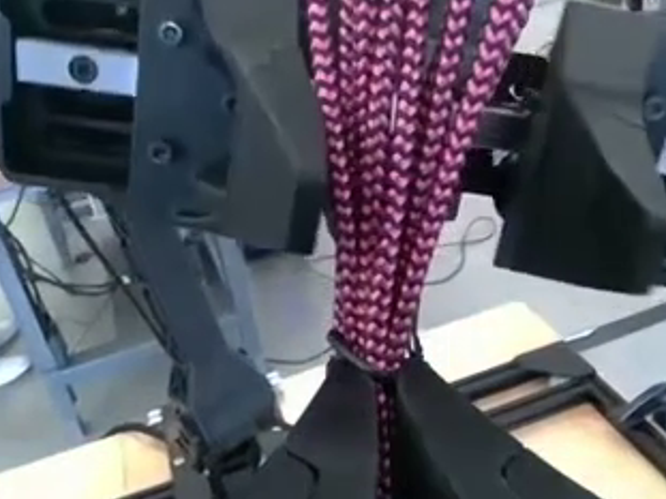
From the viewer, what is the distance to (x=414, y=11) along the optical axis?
97 mm

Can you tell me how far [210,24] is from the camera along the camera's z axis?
0.14 meters

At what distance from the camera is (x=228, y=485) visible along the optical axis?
0.62 metres

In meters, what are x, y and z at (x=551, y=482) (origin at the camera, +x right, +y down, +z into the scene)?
(0.021, 0.023, 0.068)

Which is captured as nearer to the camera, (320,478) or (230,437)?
(320,478)

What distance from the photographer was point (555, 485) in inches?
2.66

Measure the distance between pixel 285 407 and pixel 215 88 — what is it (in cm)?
66.6

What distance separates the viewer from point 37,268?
85.26 inches

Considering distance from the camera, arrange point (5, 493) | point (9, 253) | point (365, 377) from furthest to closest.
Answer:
point (9, 253)
point (5, 493)
point (365, 377)

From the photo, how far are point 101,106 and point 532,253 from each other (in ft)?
0.36

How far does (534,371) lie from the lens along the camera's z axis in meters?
0.74

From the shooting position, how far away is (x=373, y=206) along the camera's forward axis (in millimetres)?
103

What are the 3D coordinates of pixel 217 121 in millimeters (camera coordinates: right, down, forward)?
(-26, -28, 155)

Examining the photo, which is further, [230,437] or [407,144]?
[230,437]

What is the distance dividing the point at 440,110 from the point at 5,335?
253.7 cm

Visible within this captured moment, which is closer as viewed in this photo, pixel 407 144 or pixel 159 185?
pixel 407 144

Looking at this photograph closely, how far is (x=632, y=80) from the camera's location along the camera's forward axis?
0.15 meters

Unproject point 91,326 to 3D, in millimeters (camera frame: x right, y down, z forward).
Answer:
(-744, 237, 2117)

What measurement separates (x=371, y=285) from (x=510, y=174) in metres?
0.08

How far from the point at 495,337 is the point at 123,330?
1.50 meters

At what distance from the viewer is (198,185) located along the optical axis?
156mm

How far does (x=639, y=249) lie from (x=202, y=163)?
95 mm

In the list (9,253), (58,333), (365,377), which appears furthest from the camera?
(58,333)
